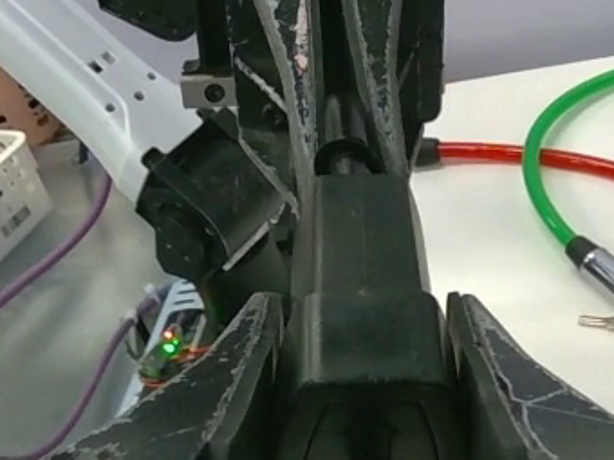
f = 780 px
Can you tell if the surface at (143, 125) is closer to the camera than the surface at (62, 377)? -> Yep
how far apart the surface at (483, 282) and the surface at (62, 377) -> 0.311 m
Which would the camera see as farther away: the surface at (468, 457) or the surface at (483, 282)? -> The surface at (483, 282)
Depth order question: does the surface at (311, 300) come after the surface at (575, 69) going away from the camera? -> Nope
